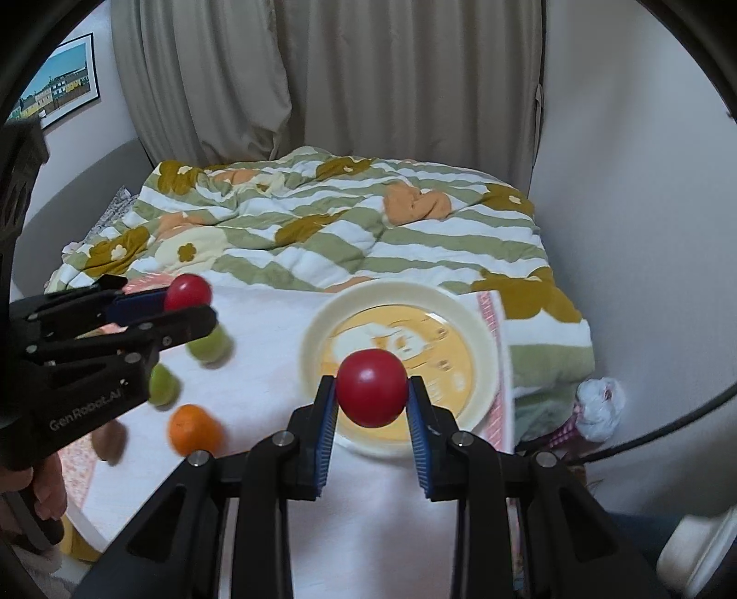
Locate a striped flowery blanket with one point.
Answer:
(332, 240)

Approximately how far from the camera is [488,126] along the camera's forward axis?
3.334ft

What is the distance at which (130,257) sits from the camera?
0.79 metres

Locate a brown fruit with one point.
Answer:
(109, 440)

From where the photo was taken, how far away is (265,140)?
3.750ft

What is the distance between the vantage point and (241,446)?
24.0 centimetres

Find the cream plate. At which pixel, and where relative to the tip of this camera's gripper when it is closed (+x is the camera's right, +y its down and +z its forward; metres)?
(313,341), offset (-0.059, -0.008, 0.164)

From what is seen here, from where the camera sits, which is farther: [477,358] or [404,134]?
[404,134]

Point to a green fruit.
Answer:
[210,343]

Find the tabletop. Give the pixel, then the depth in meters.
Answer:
(272, 350), 0.313 meters

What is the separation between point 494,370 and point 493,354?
0.057 feet

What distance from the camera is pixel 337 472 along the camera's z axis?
8.91 inches

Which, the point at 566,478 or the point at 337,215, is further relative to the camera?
the point at 337,215

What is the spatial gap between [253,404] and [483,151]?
140.3 cm

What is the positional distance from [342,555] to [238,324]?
0.29 m

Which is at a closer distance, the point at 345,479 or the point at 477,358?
the point at 345,479

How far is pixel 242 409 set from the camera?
0.27 m

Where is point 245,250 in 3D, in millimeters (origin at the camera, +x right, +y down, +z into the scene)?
(-352, -181, 740)

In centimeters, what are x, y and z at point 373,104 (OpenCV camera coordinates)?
(2.0, -95.4, 103.1)

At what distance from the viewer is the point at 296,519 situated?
0.20 meters

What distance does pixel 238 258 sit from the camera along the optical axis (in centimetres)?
71.8

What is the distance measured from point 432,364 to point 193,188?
111.7 centimetres
